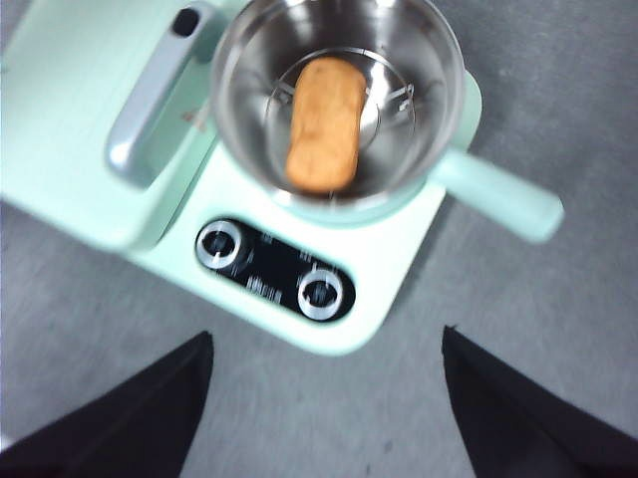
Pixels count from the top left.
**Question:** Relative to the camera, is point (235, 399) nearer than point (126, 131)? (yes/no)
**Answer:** No

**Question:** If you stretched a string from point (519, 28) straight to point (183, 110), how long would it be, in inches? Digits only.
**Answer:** 12.2

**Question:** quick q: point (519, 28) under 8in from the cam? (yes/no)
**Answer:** No

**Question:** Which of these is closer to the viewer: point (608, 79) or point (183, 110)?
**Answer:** point (183, 110)

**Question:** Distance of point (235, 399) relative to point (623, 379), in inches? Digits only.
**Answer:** 12.8

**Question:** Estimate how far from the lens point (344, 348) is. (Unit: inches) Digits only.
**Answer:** 13.4

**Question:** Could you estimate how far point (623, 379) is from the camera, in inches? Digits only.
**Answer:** 14.7

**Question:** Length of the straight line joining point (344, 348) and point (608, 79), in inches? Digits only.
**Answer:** 13.2

